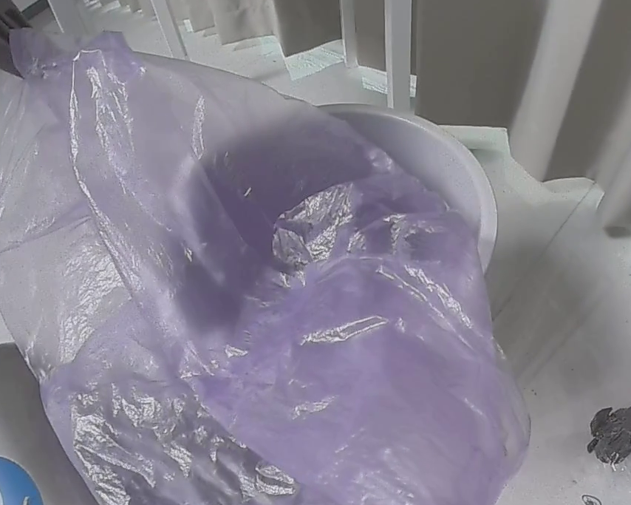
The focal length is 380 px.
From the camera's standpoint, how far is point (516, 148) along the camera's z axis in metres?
0.521

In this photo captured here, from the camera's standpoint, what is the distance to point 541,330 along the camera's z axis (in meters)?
0.393

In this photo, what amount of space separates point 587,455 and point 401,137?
0.350 metres

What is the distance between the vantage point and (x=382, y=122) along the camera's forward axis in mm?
301

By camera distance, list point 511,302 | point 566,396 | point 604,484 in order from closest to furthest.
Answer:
point 604,484 → point 566,396 → point 511,302

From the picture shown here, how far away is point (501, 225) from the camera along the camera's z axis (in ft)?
1.635

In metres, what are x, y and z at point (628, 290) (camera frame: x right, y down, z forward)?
(0.409, 0.039, 0.390)

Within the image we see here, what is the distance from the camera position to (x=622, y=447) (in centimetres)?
22.7

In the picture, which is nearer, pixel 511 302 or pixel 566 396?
pixel 566 396

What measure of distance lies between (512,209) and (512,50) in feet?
0.780

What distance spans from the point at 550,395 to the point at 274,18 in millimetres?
886

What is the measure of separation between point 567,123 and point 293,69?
637 mm

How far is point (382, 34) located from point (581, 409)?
2.347 feet

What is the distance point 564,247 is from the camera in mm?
455

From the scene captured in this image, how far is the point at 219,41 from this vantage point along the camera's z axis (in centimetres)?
105.2

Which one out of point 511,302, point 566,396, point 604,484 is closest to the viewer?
point 604,484

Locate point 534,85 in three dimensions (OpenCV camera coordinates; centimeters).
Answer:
(27.2, -23.8, 44.1)

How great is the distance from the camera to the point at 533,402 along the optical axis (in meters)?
0.345

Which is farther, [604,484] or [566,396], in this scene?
[566,396]

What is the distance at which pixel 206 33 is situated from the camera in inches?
42.78

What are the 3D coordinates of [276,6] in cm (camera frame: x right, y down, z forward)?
(-11.1, -50.7, 77.5)

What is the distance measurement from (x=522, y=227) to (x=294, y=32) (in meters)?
0.651
